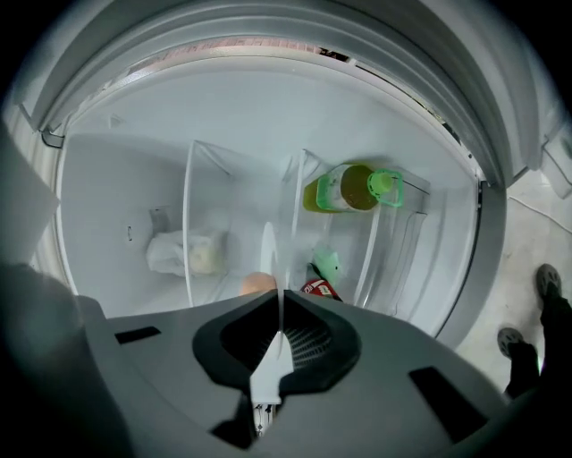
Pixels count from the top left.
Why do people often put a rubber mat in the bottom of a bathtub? It gives their feet grip so they are less likely to slip.
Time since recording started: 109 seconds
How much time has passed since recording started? 109 seconds
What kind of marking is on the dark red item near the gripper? White lettering or markings
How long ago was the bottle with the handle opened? Can't tell from the photo.
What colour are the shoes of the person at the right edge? Dark, black or grey
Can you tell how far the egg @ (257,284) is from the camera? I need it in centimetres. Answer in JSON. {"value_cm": 13.2}
